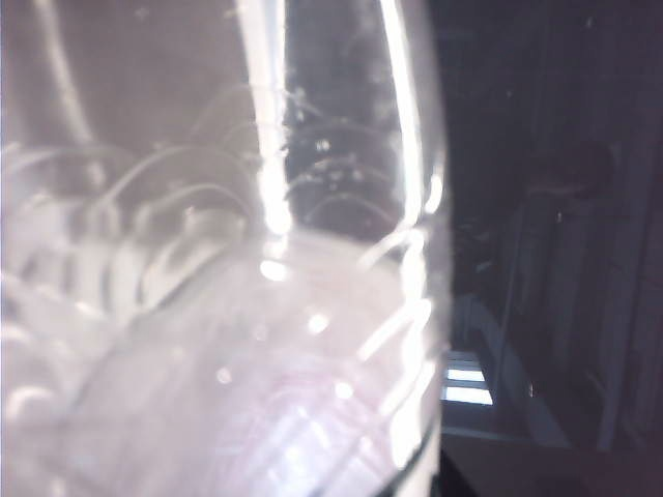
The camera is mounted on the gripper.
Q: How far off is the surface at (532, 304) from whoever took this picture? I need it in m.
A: 0.434
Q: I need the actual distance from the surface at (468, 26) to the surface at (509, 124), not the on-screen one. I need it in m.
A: 0.090
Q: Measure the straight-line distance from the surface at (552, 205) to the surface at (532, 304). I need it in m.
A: 0.093
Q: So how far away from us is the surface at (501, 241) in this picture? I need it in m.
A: 0.426
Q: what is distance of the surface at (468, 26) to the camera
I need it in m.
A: 0.397
